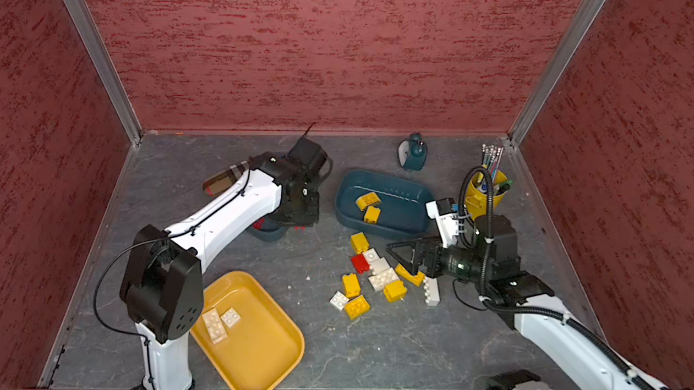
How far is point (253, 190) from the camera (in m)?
0.590
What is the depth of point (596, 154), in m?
0.947
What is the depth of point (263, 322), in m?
0.871
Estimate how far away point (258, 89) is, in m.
1.148
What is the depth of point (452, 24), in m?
0.993
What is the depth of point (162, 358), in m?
0.557
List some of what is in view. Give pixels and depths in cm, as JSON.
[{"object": "yellow lego", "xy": [371, 199], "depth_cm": 107.4}, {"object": "white lego small", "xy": [339, 300], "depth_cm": 89.7}, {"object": "teal white small bottle", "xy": [412, 152], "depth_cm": 110.3}, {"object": "yellow lego", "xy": [395, 290], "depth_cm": 89.9}, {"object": "red lego", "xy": [359, 262], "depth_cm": 96.4}, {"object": "yellow lego", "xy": [356, 308], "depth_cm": 88.8}]
